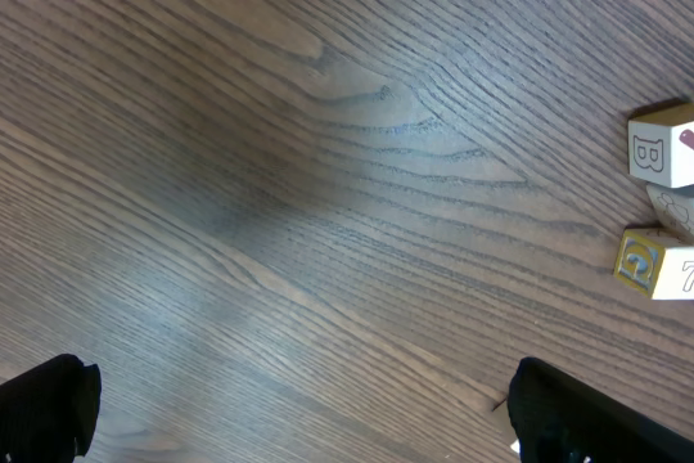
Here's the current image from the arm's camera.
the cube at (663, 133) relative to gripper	Right 17.5 cm / up 2.9 cm / forward 12.3 cm
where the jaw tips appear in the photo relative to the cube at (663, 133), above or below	Below
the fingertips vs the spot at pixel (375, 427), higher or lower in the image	Higher
